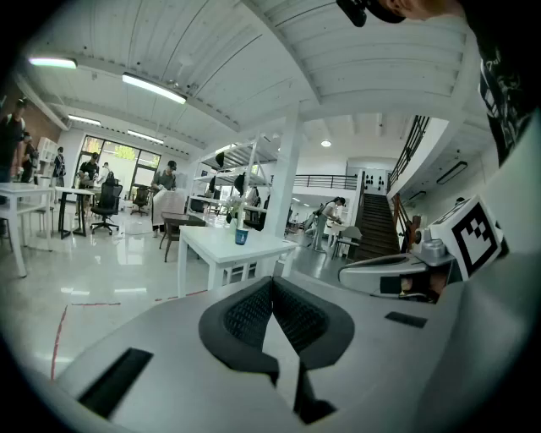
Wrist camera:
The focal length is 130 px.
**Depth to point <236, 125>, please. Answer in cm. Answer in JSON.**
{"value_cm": 297}

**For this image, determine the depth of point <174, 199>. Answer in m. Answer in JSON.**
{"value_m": 2.45}

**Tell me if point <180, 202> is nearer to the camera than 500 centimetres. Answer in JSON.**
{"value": true}

